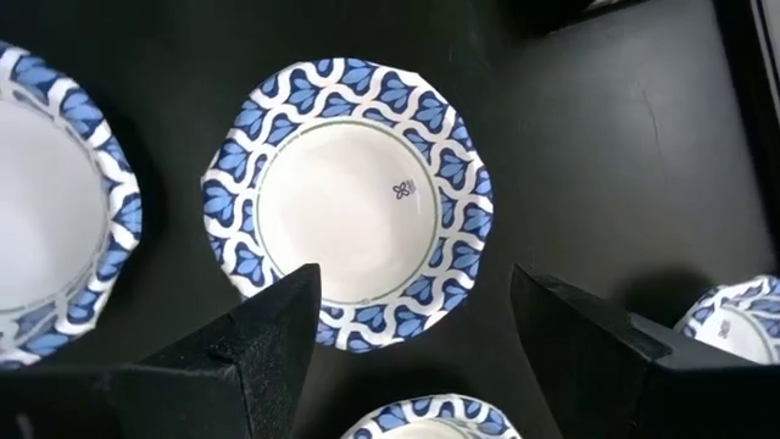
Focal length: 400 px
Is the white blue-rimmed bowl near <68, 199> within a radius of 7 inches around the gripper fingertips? no
